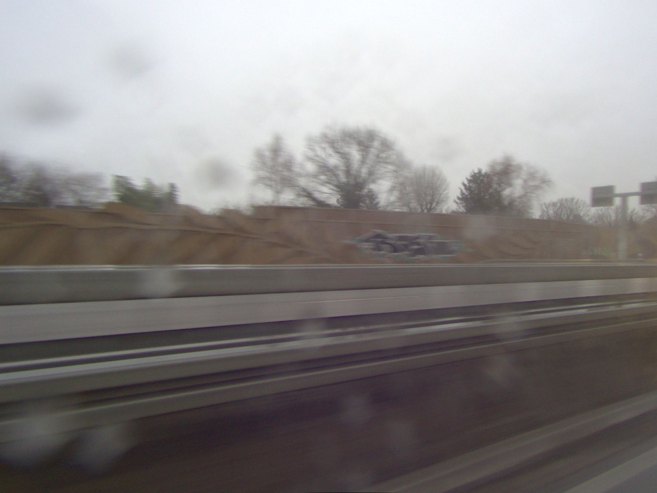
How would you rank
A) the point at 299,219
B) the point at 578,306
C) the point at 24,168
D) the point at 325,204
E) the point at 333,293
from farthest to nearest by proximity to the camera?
the point at 24,168
the point at 325,204
the point at 299,219
the point at 578,306
the point at 333,293

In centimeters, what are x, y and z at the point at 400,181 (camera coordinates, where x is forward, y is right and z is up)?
(4699, 848, 731)

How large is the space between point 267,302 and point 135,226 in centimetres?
2170

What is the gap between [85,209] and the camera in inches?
853

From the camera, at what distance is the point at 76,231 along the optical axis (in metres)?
21.7

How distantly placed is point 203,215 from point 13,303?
72.0 ft

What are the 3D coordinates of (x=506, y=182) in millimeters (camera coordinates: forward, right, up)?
(48826, 21983, 7591)

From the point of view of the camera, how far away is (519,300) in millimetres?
5203

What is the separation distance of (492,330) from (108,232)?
22466 mm

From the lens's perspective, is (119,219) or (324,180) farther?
(324,180)

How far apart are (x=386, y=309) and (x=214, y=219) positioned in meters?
21.0

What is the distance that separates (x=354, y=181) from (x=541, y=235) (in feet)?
71.2

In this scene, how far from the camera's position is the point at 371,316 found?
413 centimetres

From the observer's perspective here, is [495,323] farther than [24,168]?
No

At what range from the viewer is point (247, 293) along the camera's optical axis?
289 cm

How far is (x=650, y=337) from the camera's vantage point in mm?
6161

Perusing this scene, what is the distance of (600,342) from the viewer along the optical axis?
5.76 m

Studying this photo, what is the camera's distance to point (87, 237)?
21.7 m

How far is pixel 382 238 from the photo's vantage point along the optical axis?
2715cm

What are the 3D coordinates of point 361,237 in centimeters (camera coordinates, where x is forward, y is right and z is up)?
(2674, 223, 57)

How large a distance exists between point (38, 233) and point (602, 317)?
24.2 meters

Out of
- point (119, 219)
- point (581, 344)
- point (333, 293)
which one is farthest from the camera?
point (119, 219)

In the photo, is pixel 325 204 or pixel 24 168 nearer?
pixel 325 204
